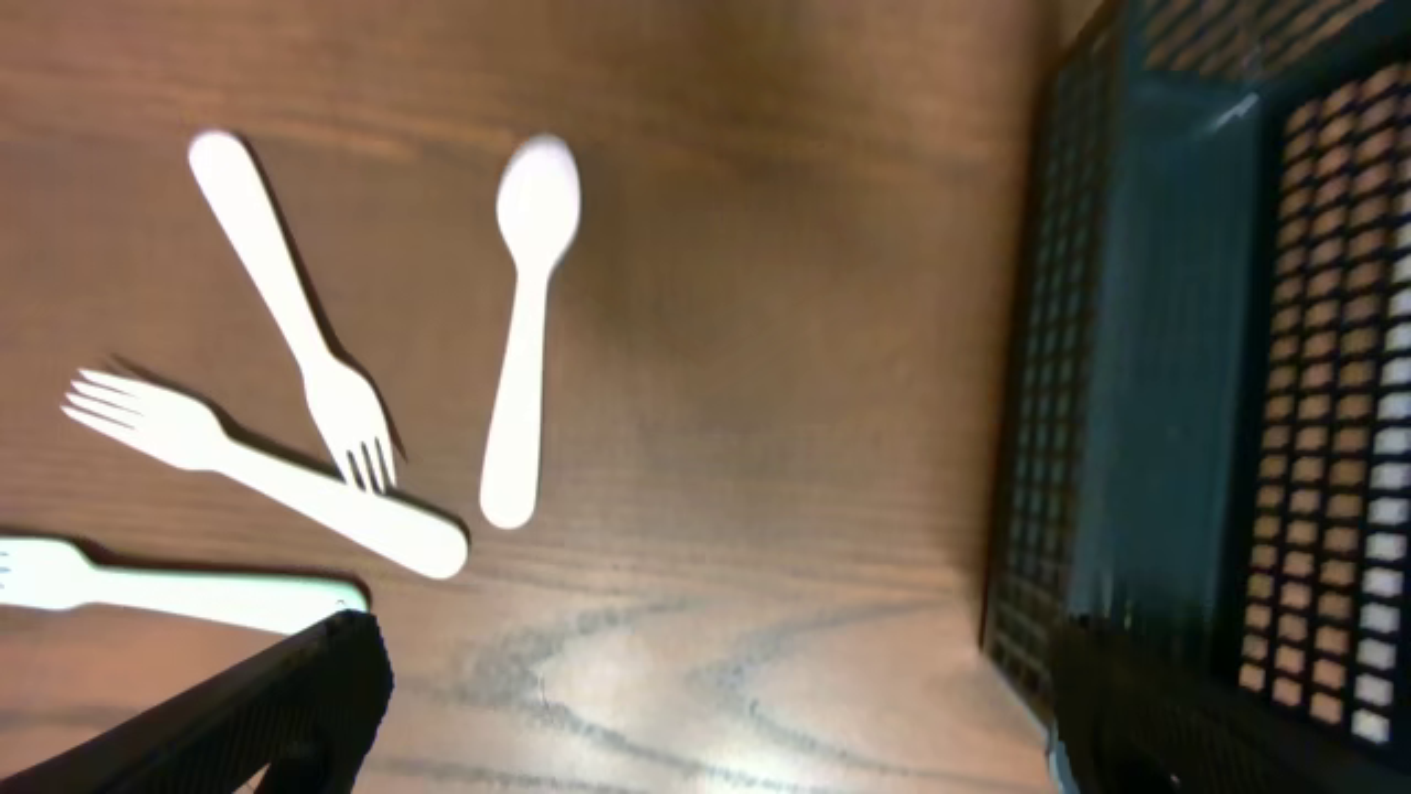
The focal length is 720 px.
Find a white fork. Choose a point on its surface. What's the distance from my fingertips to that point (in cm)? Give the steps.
Where the fingertips would meet: pixel (703, 652), depth: about 9.5 cm
White fork: pixel (345, 406), depth: about 28.7 cm
Ahead = object depth - fingertip depth = 28.7 - 9.5 = 19.2 cm
Right of the fingertips: about -14.6 cm
Down from the fingertips: about -3.0 cm
Distance = sqrt(ahead^2 + right^2 + down^2) = sqrt(19.2^2 + (-14.6)^2 + (-3.0)^2) = 24.3 cm
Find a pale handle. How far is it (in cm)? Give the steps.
Pixel: (267, 603)
Edge pixels: (94, 594), (365, 609)
Size in pixels = sqrt((365 - 94)^2 + (609 - 594)^2) = 271 px
True size: about 10.5 cm
Distance = focal length * true size / size in pixels = 720 * 10.5 / 271 = 27.9 cm
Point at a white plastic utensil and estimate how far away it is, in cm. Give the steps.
Pixel: (536, 206)
Edge pixels: (520, 527), (542, 135)
Size in pixels = sqrt((542 - 520)^2 + (527 - 135)^2) = 393 px
True size: about 16.3 cm
Distance = focal length * true size / size in pixels = 720 * 16.3 / 393 = 29.9 cm
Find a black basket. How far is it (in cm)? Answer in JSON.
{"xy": [1202, 510], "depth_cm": 30.7}
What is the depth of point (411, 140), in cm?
29.8
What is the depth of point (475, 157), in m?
0.299
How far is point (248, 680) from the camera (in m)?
0.072
